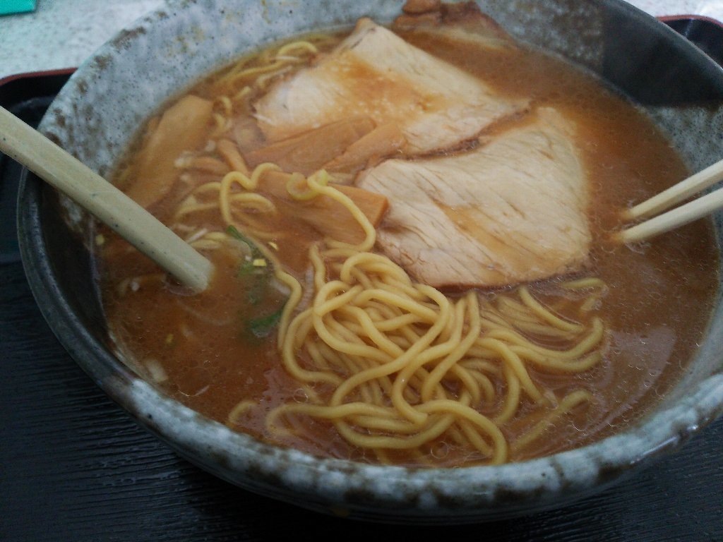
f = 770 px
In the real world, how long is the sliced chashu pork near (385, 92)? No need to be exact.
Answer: Maybe 8 cm.
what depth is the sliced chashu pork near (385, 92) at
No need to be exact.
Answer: It's 25 cm away.
